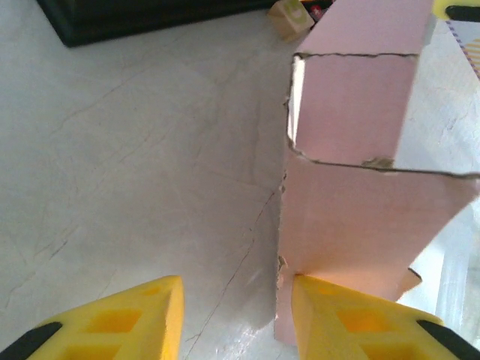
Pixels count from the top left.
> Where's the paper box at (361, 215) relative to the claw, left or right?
right
